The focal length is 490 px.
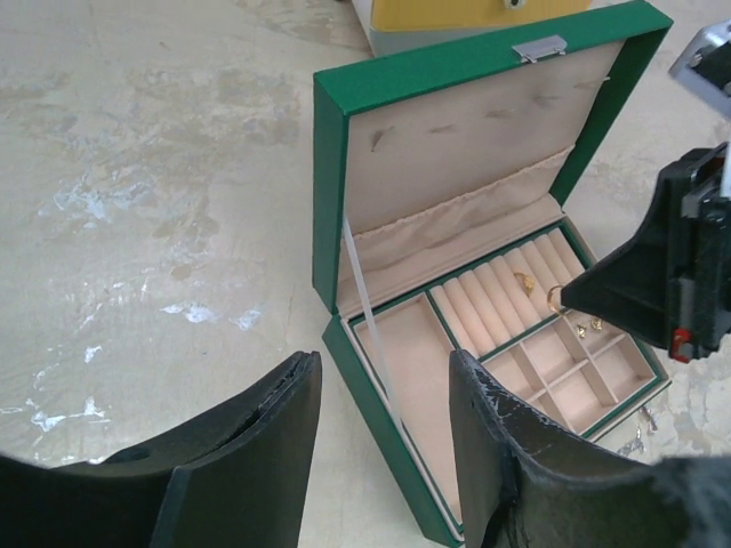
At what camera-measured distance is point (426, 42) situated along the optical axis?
0.417 m

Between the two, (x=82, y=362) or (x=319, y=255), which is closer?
(x=319, y=255)

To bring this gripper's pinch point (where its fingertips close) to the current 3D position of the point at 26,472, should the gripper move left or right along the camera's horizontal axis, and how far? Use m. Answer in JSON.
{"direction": "left", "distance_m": 0.032}

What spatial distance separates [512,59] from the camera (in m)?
0.230

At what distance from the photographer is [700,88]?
0.198 meters

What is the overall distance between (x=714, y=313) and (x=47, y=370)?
403 mm

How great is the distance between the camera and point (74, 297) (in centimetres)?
36.7

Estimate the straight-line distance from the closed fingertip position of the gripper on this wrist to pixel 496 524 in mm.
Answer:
79

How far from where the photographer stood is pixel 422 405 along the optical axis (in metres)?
0.349

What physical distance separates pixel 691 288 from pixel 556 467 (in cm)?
20.8

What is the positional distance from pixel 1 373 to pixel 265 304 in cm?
17.4

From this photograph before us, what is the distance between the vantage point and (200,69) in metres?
0.459

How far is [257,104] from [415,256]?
21.6 centimetres

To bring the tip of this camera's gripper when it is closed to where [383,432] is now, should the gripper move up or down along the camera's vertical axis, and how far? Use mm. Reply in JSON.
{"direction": "down", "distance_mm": 85}

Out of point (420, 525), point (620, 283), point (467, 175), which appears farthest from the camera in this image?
point (420, 525)

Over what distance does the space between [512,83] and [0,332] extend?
36.8 cm

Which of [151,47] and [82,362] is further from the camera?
[151,47]

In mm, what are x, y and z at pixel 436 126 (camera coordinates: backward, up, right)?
(-268, 81, 40)

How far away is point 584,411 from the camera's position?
1.217 ft

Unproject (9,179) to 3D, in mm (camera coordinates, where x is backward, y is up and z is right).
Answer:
(-388, 70, -264)

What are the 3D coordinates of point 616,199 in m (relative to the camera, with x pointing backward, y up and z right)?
(-0.514, 0.082, 0.275)

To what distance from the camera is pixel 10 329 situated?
1.155 ft

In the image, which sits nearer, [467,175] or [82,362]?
[467,175]

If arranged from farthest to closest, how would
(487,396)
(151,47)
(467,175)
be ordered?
(151,47)
(467,175)
(487,396)

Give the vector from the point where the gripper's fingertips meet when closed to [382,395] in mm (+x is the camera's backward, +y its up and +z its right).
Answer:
(-178, -54, 6)

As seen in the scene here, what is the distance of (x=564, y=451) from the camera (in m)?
0.071

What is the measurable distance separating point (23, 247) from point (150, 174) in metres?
0.103
